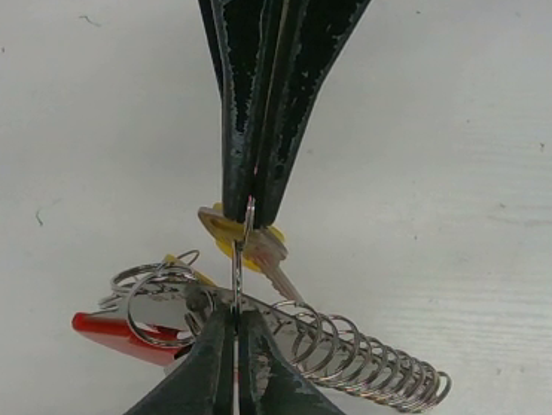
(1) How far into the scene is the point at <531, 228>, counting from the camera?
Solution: Roughly 11.2 in.
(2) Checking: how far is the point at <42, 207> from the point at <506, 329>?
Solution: Roughly 9.6 in.
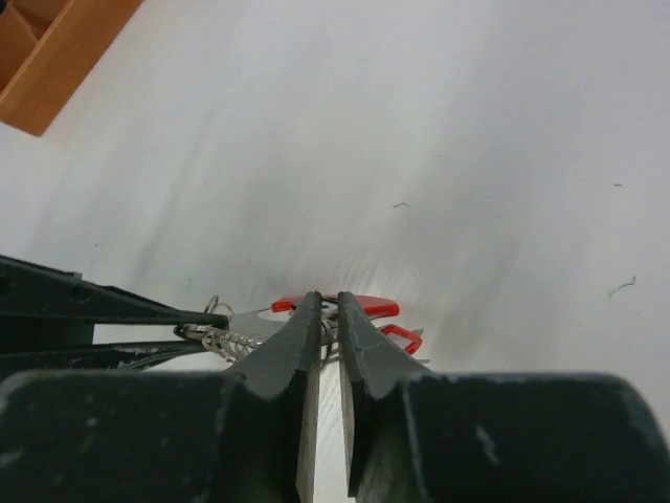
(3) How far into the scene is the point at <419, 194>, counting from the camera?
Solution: Roughly 10.7 in.
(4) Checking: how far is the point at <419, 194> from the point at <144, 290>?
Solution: Roughly 9.4 in.
